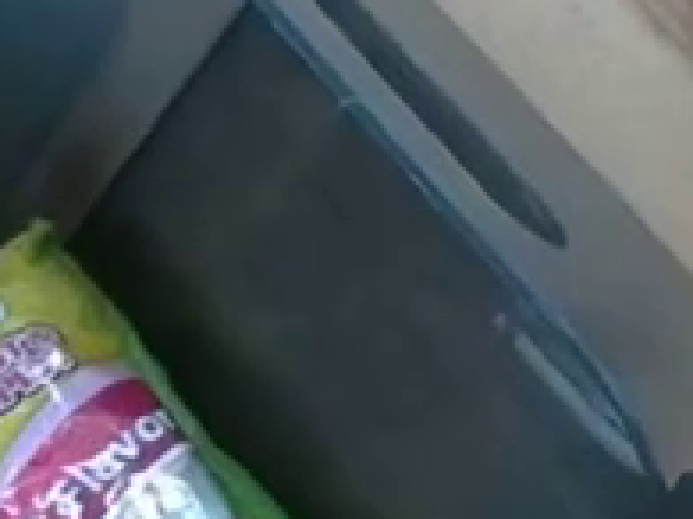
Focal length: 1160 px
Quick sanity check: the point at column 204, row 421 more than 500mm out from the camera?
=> No.
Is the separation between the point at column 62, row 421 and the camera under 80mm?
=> No.
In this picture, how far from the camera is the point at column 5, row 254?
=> 215mm.
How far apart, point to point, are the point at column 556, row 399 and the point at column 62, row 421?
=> 78mm.
